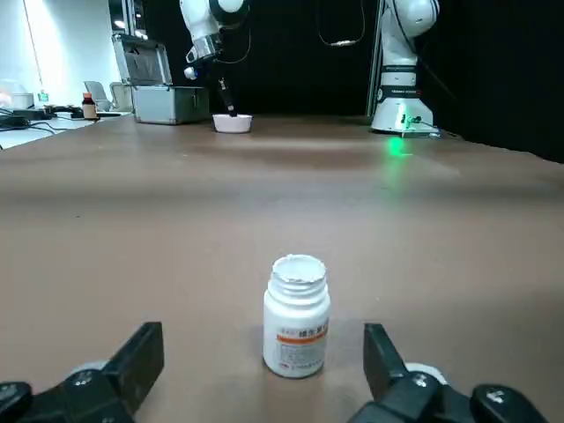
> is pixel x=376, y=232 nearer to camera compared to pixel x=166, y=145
yes
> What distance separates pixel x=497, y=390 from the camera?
88 mm
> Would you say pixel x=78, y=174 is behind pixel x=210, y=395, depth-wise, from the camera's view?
yes
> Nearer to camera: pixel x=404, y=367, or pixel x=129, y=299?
pixel x=404, y=367
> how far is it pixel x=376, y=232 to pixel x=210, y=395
240 mm
